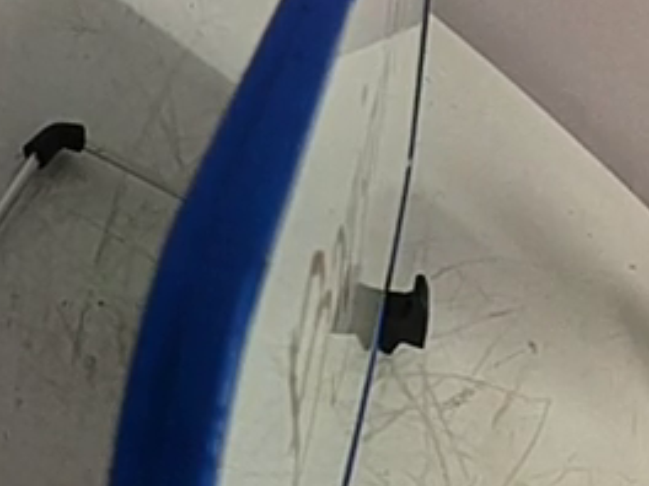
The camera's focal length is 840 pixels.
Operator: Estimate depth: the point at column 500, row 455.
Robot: roughly 35.4 centimetres
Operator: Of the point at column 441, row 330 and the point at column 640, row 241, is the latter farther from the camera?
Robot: yes
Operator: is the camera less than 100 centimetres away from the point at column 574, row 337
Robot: yes
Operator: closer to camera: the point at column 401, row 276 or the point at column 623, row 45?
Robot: the point at column 401, row 276
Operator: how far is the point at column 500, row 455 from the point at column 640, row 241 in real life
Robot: roughly 25.9 centimetres
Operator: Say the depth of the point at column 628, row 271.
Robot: roughly 51.7 centimetres
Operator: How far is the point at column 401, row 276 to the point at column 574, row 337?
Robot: roughly 12.0 centimetres
